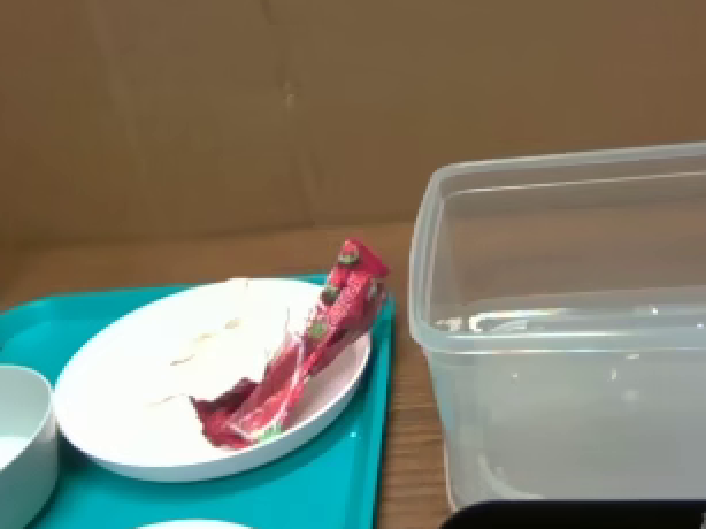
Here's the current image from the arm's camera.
Q: closer to camera: the spot at pixel (645, 258) or the spot at pixel (63, 348)?
A: The spot at pixel (645, 258).
Q: Which has more distance from the camera: the spot at pixel (247, 226) or the spot at pixel (47, 518)?
A: The spot at pixel (247, 226).
Q: The spot at pixel (247, 226) is how far from the spot at pixel (444, 129), in cm? No need to be exact. Say it as you would aloud.
A: Twenty centimetres.
Q: Does the gap between the lens and the spot at pixel (355, 159) exceed 30 centimetres? (yes/no)
A: Yes.
Q: Quick one: depth of the spot at pixel (123, 14), in cm? No need to be exact. Say it as you would aloud.
A: Fifty-nine centimetres.
Q: Can you tell how far the spot at pixel (444, 129) is from the camera, in cm? No need to be exact. Say it as you would aloud.
A: Sixty centimetres.
